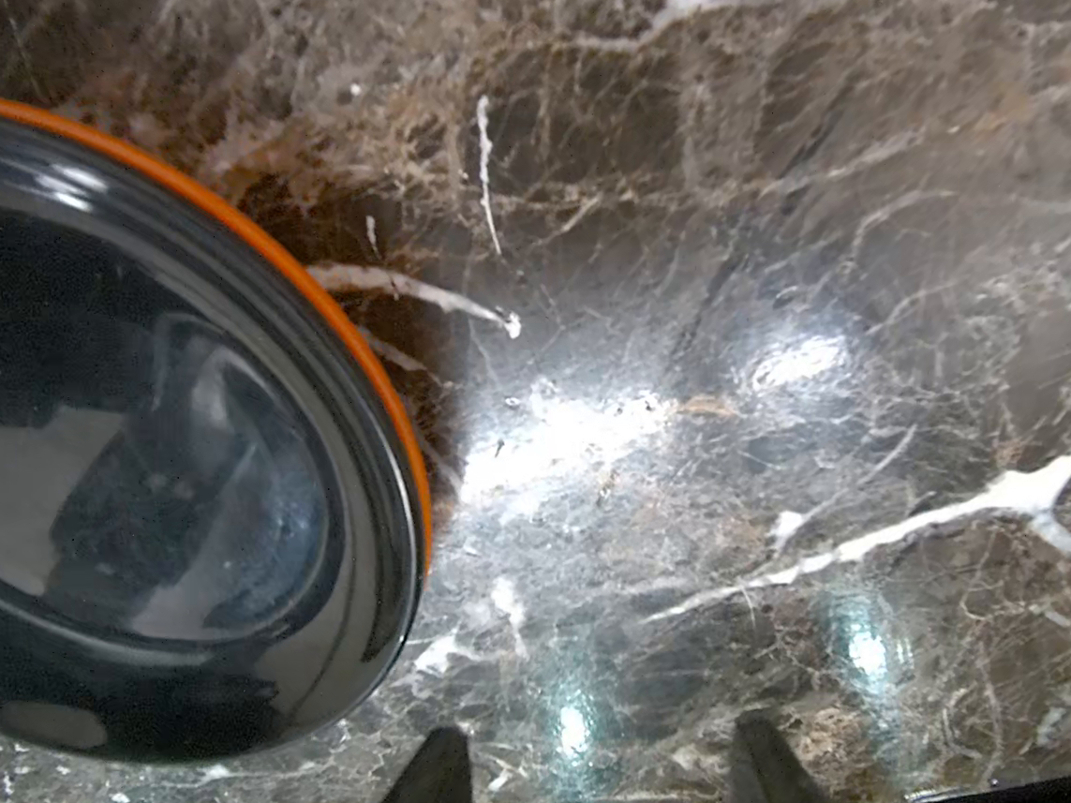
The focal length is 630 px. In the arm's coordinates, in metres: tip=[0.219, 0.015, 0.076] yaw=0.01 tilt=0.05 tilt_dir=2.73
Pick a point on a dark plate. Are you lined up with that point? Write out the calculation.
Dark plate: at (75, 487)
Going straight down, the gripper lands at: (609, 491)
Gap right in the picture ≈ -0.122 m
Gap up in the picture ≈ 0.007 m
Picture right, in the arm's axes = (cos(yaw), sin(yaw)) = (cos(0.01), sin(0.01)) = (1.000, 0.010)
Picture up, in the arm's axes = (-sin(yaw), cos(yaw)) = (-0.010, 1.000)
Move = gap right · picture right + gap up · picture up = -0.122 · (1.000, 0.010) + 0.007 · (-0.010, 1.000) = (-0.122, 0.006) m
Target = tip + move = (0.219, 0.015) + (-0.122, 0.006) = (0.097, 0.021) m
Length of the move = √((-0.122)² + 0.006²) = 0.122 m
Lined up (within 0.02 m)? 0.122 ≥ 0.02, so no
